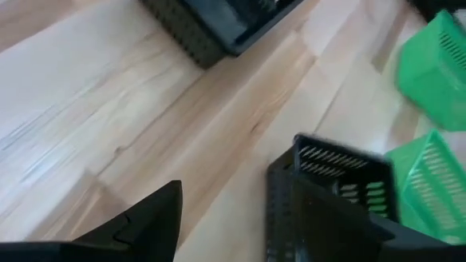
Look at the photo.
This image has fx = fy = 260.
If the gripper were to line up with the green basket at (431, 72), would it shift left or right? right
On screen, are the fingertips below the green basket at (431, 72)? yes
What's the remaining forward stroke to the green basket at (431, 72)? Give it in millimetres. 252
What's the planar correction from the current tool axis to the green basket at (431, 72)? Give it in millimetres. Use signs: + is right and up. 275, 33
